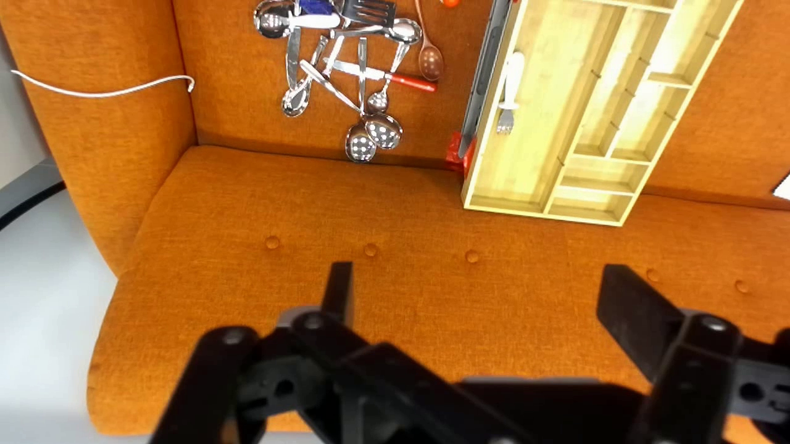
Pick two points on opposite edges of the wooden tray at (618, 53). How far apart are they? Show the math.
True span ≈ 30.3 cm
Edges: (493, 76), (677, 122)
Apparent span = √((677 - 493)² + (122 - 76)²) = 190 px
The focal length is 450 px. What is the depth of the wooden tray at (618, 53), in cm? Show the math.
Depth = focal length · true span / apparent span = 450 · 30.3 / 190 = 71.8 cm
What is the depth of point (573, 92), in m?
0.717
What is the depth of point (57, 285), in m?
0.984
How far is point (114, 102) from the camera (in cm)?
73.5
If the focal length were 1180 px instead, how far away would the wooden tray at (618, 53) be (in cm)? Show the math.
Depth = focal length · true span / apparent span = 1180 · 30.3 / 190 = 188.2 cm
